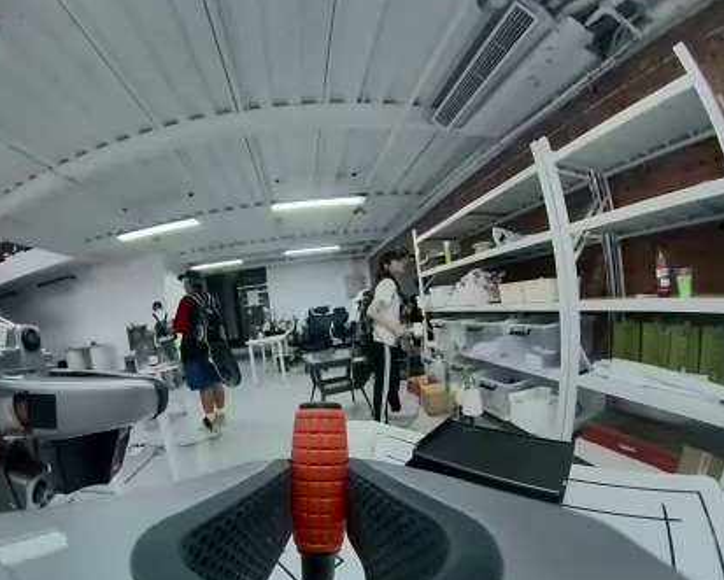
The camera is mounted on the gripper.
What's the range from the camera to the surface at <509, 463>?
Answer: 0.34m.
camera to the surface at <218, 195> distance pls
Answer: 3.33m.
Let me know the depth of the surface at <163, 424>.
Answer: 1.30m.
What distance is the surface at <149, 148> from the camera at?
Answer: 1.79m.
